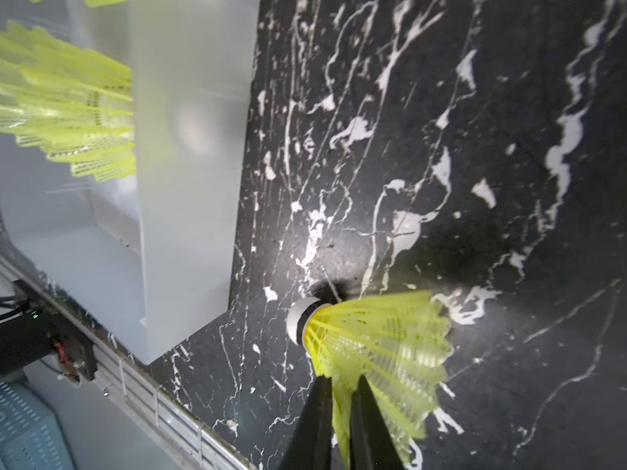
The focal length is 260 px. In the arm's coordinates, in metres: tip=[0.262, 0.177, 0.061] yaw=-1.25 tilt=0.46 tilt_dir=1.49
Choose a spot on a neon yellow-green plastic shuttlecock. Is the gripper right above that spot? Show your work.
Neon yellow-green plastic shuttlecock: at (55, 96)
Where the gripper would land: (384, 313)
Offset right in the picture: about -0.141 m
Offset up in the picture: about 0.099 m
Picture right, in the arm's axes = (cos(yaw), sin(yaw)) = (cos(-1.25), sin(-1.25)) = (0.315, -0.949)
Picture up, in the arm's axes = (-sin(yaw), cos(yaw)) = (0.949, 0.315)
Move = offset right * picture right + offset up * picture up = -0.141 * (0.315, -0.949) + 0.099 * (0.949, 0.315) = (0.050, 0.165) m
Goal = tip + move = (0.262, 0.177) + (0.050, 0.165) = (0.312, 0.342) m
Length of the move = sqrt(0.050^2 + 0.165^2) = 0.172 m
Lined up (within 0.02 m)? 0.172 >= 0.02, so no
